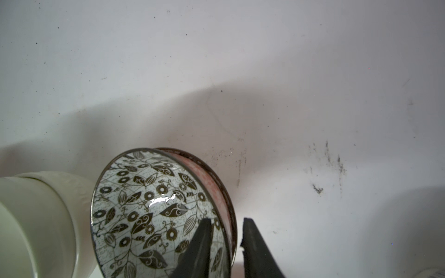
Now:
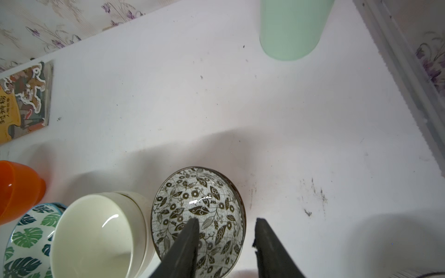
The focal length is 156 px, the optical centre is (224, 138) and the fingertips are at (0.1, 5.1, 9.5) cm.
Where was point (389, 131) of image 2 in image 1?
out of view
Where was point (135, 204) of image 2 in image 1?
[56, 195]
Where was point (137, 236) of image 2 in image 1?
[48, 256]
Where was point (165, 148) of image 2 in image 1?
[113, 106]
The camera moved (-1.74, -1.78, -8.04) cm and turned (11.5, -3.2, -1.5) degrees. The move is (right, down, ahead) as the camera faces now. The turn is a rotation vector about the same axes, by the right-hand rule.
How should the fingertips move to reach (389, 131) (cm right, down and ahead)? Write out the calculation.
Match in image 1: out of view, so can't triangulate
Estimated depth ≈ 22.0 cm
Right of the camera = (x − centre x) × depth / focal length = (389 − 224) × 22.0 / 156 = 23.3 cm
Down from the camera = (y − centre y) × depth / focal length = (131 − 138) × 22.0 / 156 = -1.0 cm
From the fingertips = (right, down, depth) − fingertips = (23.3, -1.0, 22.0) − (0.1, 5.1, 9.5) = (23.2, -6.1, 12.5) cm
Between the fingers? no
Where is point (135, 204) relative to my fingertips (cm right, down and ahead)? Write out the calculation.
Match in image 1: (56, 195)
Lens distortion: small
Corrected for the turn = (56, 195) rotated by (-11.5, 3.2, 1.5) degrees = (57, 224)
Shift in x = 57 − 135 = -78 px
Pixels from centre = 57 − 224 = -167 px
Depth = (focal length × move right − pixels from centre × move ahead) / shift = (156 × (-1.74) − (-167) × (-8.04)) / (-78) = (-271.44 − 1342.68) / (-78) = -1614.12 / (-78) = 20.7 cm
Right of the camera ≈ -11.9 cm
Down from the camera ≈ 8.2 cm
From the fingertips = (right, down, depth) − fingertips = (-11.9, 8.2, 20.7) − (0.1, 5.1, 9.5) = (-12.0, 3.1, 11.2) cm
Between the fingers? no
